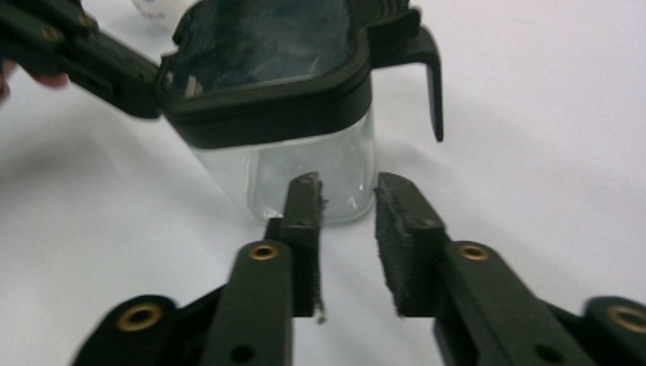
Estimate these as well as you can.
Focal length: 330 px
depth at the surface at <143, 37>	311 mm
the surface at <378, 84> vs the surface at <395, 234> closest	The surface at <395, 234>
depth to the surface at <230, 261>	162 mm
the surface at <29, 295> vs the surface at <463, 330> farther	The surface at <29, 295>
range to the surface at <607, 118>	174 mm
